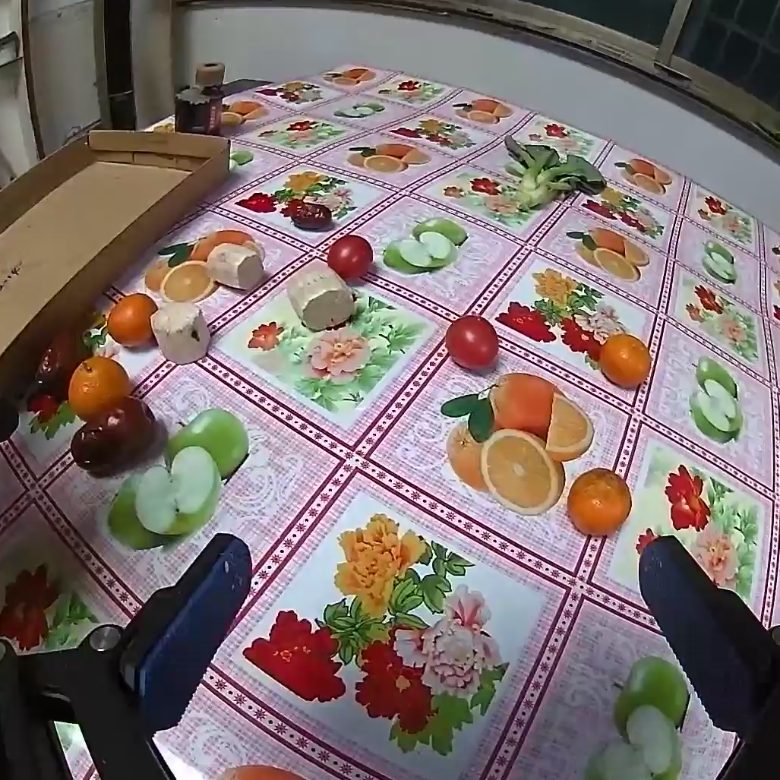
Input: If you were aiming the camera, would you swing it right or left to put the orange at (601, 503) dead centre?
Output: Right.
Input: If a scanner read this picture from top to bottom, which of the red tomato at (470, 338) or the green vegetable at (546, 177) would get scanned last?
Output: The red tomato.
Input: If the image is revealed gradually from the bottom up, which of the orange at (601, 503) or the green vegetable at (546, 177) appears first?
Output: The orange.
Input: If the orange at (601, 503) tows the red tomato at (470, 338) behind it, which way is the pair heading in the image, left or right?
Output: Right.
